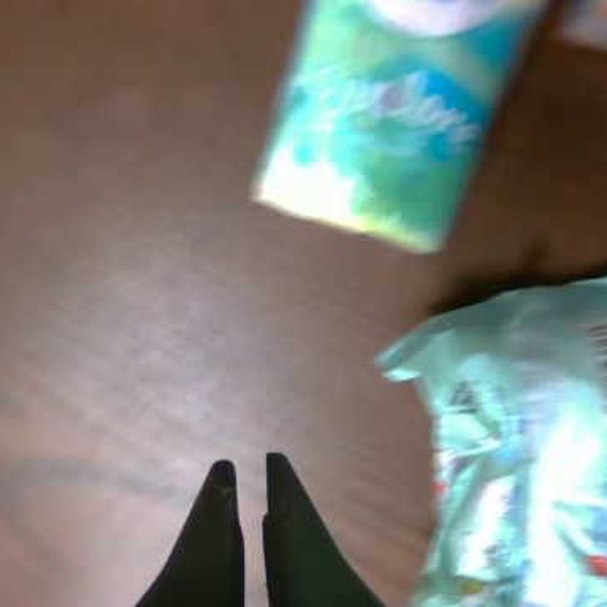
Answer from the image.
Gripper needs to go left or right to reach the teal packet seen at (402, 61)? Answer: right
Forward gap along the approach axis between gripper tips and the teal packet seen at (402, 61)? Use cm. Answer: 7.5
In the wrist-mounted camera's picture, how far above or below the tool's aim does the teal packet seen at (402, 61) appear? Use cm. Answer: up by 6.9
